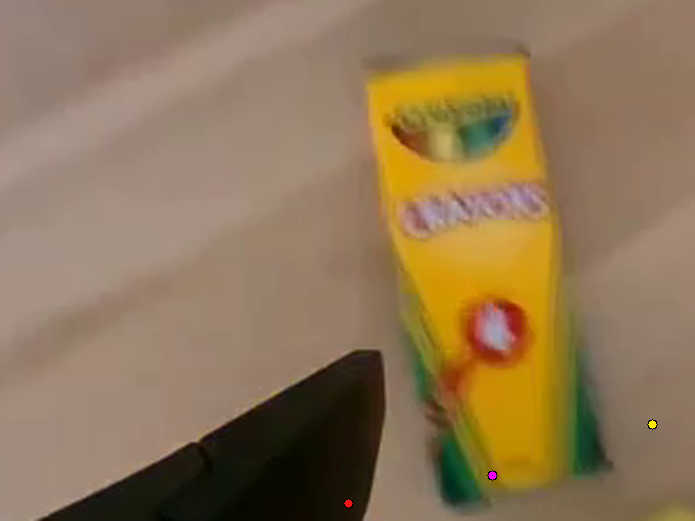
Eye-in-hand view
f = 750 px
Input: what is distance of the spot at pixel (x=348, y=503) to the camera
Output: Roughly 3.7 in.
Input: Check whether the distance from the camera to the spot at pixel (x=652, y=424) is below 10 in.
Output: Yep.
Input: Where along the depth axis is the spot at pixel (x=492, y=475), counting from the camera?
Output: I'd say 6.3 in.
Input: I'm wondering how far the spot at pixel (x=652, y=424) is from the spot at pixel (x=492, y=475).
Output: The distance is about 1.7 in.
